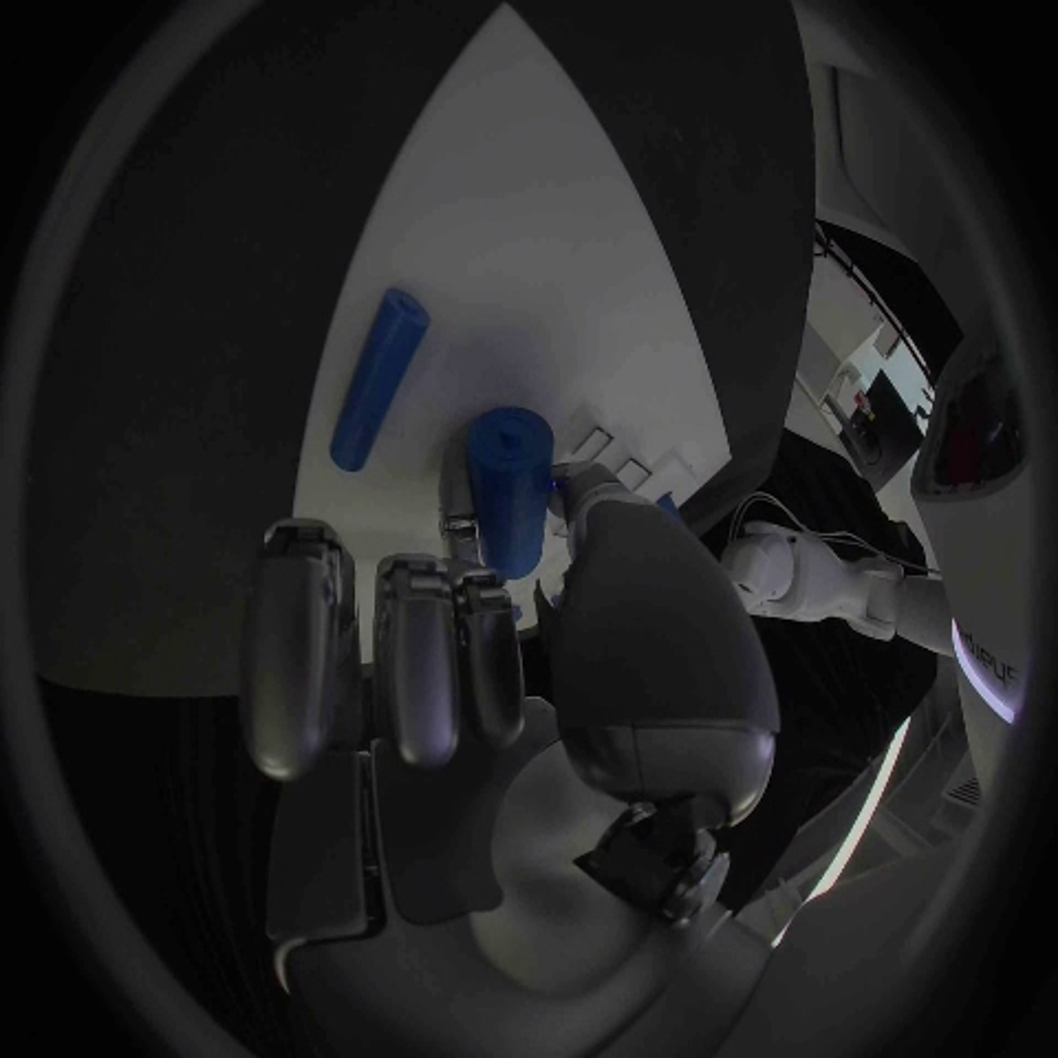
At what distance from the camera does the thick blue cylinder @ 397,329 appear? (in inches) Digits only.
2.5
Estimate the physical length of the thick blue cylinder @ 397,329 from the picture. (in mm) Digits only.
47
